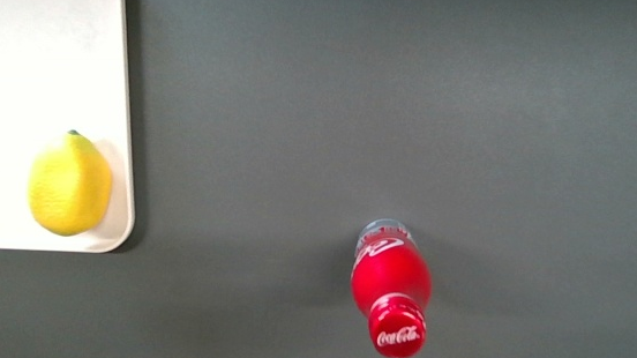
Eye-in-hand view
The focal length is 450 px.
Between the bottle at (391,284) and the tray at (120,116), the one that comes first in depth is the bottle.
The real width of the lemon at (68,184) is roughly 6.9cm.
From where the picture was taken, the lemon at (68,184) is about 34.3cm away.
